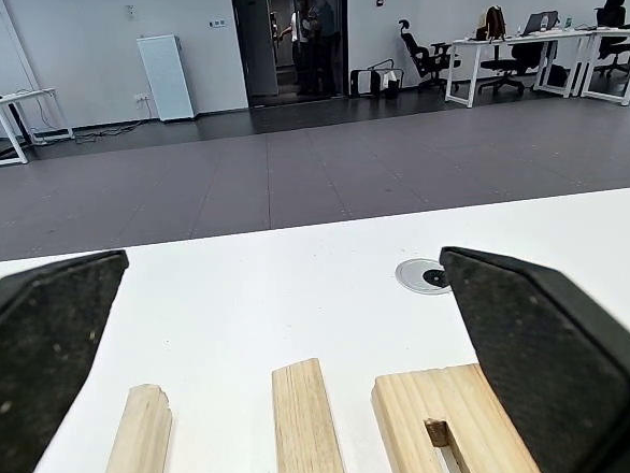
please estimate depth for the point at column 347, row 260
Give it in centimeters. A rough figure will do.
It's 40 cm away.
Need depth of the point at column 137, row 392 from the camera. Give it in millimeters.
About 217 mm.
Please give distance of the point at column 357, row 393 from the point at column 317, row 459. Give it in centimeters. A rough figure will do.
~6 cm
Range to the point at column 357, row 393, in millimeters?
I'd say 236 mm.
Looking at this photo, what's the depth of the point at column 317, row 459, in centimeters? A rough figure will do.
I'd say 18 cm.
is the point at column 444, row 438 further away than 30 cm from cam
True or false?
False
